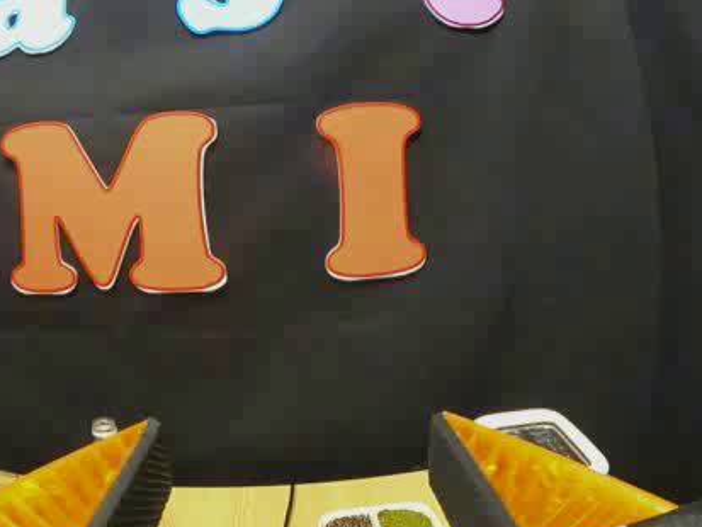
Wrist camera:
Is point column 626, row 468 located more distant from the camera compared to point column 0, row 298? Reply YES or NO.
YES.
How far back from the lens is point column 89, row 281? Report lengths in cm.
Approximately 81.3 cm.
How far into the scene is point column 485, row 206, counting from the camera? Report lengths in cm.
Point column 485, row 206 sits about 88.6 cm away.
